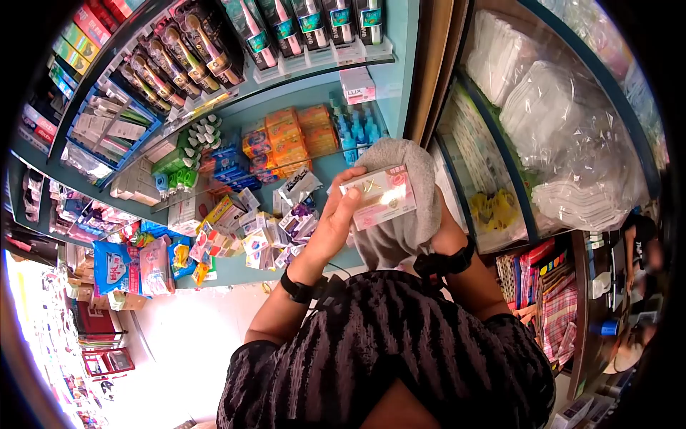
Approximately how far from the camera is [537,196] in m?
0.24

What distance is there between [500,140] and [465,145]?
0.23m

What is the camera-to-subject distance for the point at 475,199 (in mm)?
470

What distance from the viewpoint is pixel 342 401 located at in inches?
6.18

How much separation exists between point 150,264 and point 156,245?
0.11m

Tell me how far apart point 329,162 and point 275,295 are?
676mm

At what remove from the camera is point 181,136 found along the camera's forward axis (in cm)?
62.4

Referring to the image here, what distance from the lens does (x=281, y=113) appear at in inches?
29.48

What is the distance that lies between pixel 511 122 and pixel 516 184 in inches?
4.40

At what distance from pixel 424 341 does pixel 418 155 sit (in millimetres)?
222

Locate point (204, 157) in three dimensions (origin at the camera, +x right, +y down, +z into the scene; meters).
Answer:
(-0.574, -0.266, 0.777)

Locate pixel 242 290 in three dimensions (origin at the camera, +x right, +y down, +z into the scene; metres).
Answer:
(-0.729, 0.523, 1.472)

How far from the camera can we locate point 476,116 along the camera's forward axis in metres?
0.37

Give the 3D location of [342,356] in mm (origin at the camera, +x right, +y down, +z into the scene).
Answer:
(2, 145, 204)

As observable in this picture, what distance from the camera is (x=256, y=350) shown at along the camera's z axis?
0.874 ft

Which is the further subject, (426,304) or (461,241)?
(461,241)

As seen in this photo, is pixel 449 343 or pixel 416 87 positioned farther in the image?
pixel 416 87

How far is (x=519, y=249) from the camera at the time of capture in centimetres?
85.1

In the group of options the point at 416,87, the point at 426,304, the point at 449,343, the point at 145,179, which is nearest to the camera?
the point at 449,343

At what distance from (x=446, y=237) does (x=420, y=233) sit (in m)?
0.06

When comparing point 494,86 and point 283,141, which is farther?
point 283,141

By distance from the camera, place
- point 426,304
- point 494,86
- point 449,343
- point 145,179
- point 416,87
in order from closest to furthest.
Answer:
1. point 449,343
2. point 426,304
3. point 494,86
4. point 416,87
5. point 145,179

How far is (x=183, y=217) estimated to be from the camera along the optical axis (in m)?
0.77
